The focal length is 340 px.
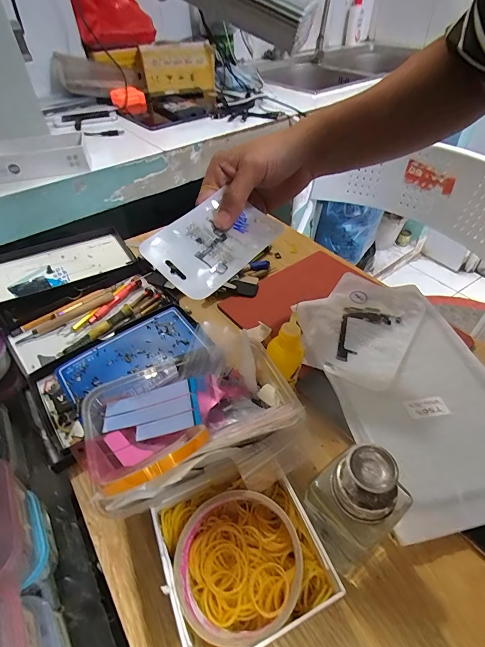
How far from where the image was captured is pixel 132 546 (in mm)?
271

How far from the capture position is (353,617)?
0.240 metres

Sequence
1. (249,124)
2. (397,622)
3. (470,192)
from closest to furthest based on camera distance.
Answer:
(397,622) → (470,192) → (249,124)

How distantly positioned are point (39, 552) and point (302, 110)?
2.944 ft

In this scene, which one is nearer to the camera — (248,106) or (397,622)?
(397,622)

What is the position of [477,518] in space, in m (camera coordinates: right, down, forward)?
(0.184, 0.153, 0.268)

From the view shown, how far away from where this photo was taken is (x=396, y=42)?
1.251 metres

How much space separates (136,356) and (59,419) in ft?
0.313

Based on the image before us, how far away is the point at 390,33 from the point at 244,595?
1691 mm

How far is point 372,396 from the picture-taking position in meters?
0.338

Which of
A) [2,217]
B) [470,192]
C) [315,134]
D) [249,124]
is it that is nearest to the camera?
[315,134]

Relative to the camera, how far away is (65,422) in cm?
33.8

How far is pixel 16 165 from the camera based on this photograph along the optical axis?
0.524 meters

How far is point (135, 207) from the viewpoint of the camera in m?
0.653

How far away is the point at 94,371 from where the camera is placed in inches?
14.29

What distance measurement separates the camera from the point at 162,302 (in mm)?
464

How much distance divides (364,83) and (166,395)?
0.927 meters

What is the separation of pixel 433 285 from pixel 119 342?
4.839 ft

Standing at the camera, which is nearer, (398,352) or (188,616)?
(188,616)

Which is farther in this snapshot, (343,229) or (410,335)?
(343,229)

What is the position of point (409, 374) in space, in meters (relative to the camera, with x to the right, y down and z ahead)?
(0.174, 0.053, 0.356)

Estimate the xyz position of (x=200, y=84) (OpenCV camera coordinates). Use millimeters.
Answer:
(-107, -613, 875)

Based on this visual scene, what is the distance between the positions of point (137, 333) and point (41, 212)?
0.320m
